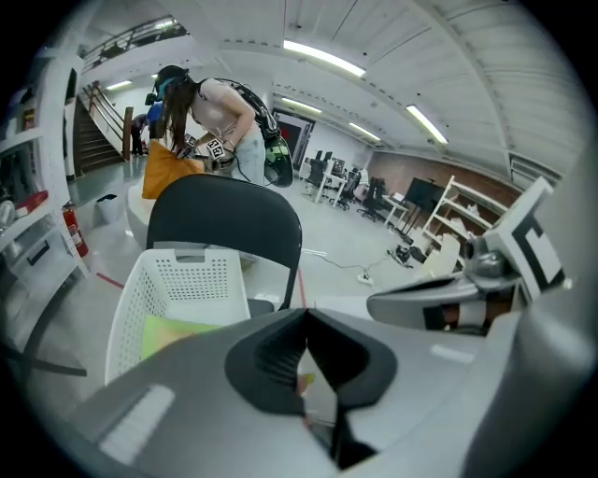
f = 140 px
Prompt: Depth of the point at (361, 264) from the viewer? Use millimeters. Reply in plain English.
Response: In camera coordinates, the point at (361, 264) has a depth of 1707 mm.

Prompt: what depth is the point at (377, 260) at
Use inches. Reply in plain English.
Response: The camera sees the point at (377, 260) at a depth of 75.9 in.

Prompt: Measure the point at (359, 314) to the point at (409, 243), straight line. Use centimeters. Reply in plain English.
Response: From the point at (359, 314) to the point at (409, 243) it is 378.2 cm.

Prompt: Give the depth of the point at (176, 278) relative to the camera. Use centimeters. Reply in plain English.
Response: Measured from the camera, the point at (176, 278) is 30.5 cm away.

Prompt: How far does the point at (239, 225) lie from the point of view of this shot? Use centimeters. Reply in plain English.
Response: In this image, the depth of the point at (239, 225) is roughly 34.7 cm.

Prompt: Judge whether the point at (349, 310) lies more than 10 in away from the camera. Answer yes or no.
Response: Yes.

